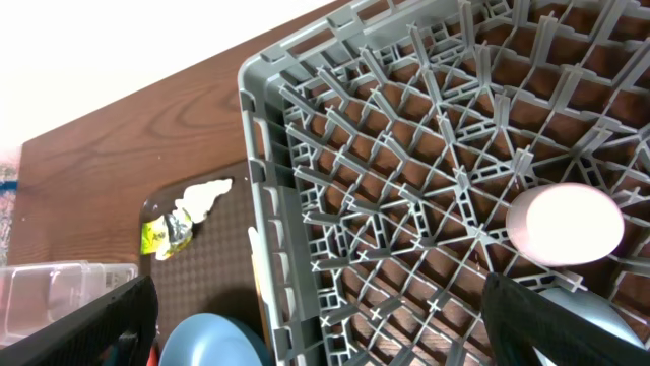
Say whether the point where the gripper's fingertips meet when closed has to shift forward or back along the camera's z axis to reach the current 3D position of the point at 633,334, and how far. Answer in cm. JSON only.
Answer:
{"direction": "forward", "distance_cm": 11.6}

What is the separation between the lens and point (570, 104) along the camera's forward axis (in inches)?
12.94

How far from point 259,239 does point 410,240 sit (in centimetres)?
17.0

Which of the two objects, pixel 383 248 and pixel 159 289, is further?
pixel 159 289

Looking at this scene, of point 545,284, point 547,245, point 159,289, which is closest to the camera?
point 547,245

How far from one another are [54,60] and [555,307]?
2.473ft

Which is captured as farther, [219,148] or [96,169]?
[96,169]

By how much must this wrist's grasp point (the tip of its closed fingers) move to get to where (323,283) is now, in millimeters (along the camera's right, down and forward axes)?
(2, 95, 324)

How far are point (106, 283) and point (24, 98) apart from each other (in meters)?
0.46

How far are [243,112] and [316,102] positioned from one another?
0.11m

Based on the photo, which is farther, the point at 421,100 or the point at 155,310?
the point at 421,100

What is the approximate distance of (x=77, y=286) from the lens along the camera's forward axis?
656 mm

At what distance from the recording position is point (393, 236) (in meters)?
0.37

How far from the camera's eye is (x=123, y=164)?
2.169 feet

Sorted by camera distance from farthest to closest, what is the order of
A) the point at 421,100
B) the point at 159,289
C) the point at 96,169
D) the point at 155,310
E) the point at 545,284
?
1. the point at 96,169
2. the point at 159,289
3. the point at 421,100
4. the point at 545,284
5. the point at 155,310

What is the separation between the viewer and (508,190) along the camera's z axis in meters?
0.33

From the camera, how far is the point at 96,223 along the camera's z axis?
66.7cm

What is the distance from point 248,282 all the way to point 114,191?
1.261ft

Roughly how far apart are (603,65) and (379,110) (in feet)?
0.74

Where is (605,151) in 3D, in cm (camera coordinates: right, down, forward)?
(26.9, -2.7, 30.9)

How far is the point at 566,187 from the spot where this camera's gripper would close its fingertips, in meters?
0.23

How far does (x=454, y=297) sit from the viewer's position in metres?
0.34

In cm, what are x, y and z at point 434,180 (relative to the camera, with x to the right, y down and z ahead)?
(12.8, -0.1, 37.5)

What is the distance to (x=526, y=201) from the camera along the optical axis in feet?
0.88

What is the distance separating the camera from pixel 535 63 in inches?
13.12

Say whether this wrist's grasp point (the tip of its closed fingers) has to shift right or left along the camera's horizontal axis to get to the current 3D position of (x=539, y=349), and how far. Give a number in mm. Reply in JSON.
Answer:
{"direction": "right", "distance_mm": 45}

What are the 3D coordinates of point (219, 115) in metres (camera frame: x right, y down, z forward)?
(-0.173, -0.111, 0.558)
